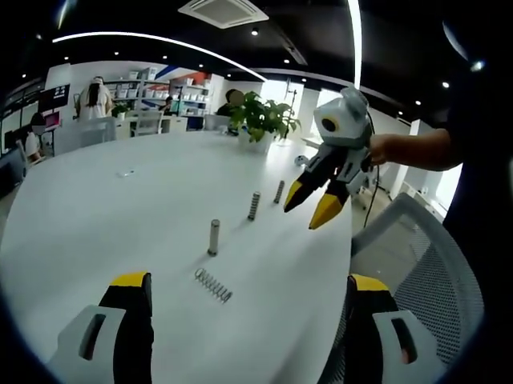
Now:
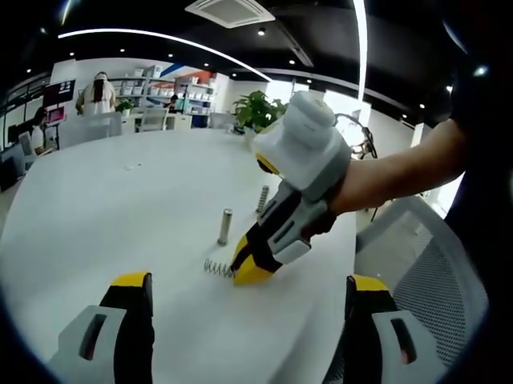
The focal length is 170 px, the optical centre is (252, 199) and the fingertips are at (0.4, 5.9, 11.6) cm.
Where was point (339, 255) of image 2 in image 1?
[335, 258]
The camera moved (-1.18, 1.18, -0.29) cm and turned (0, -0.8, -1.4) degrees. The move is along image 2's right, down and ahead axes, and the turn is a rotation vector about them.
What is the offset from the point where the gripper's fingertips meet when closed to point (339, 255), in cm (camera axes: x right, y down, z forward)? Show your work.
In image 1: (335, 258)
Lens distortion: too large to triangulate
Depth by eye: about 27.0 cm
Right of the camera: about 15.8 cm
Down from the camera: about 10.3 cm
From the fingertips = (right, down, depth) - fingertips = (15.8, 10.3, 27.0) - (0.4, 5.9, 11.6) = (15.4, 4.4, 15.4) cm
Between the fingers? no
